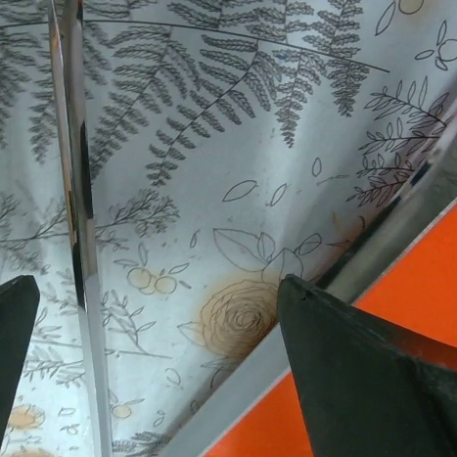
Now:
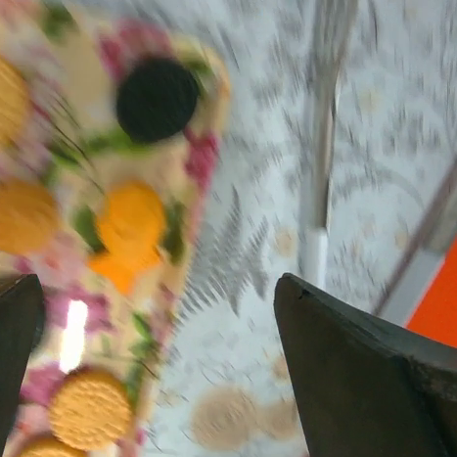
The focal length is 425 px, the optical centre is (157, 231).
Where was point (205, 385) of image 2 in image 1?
[220, 265]
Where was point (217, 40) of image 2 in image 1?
out of view
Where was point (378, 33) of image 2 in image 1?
out of view
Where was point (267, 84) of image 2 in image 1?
out of view
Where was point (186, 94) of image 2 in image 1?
out of view
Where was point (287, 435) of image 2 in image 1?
hidden
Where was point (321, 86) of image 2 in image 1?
out of view
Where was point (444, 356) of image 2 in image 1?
on the gripper
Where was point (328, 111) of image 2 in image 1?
out of view
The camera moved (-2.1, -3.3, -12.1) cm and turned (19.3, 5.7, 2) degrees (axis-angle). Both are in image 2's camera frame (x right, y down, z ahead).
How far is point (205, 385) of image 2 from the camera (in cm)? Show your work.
Same point in image 1: (220, 265)
Lens distortion: small
Without the rotation = (220, 265) rotated by (-19.3, -5.7, -2) degrees = (184, 416)
Disparity in y = 416 - 385 = 31 px
Pixels from centre = 416 - 231 = 185 px
Depth = (focal length × move down - pixels from centre × move ahead) / disparity = (425 × (-3.3) - 185 × (-12.1)) / 31 = (-1402.5 - (-2238.5)) / 31 = 836 / 31 = 27.0 cm
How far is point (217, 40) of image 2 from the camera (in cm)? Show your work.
Same point in image 1: out of view, so can't triangulate
Depth ≈ 23.4 cm
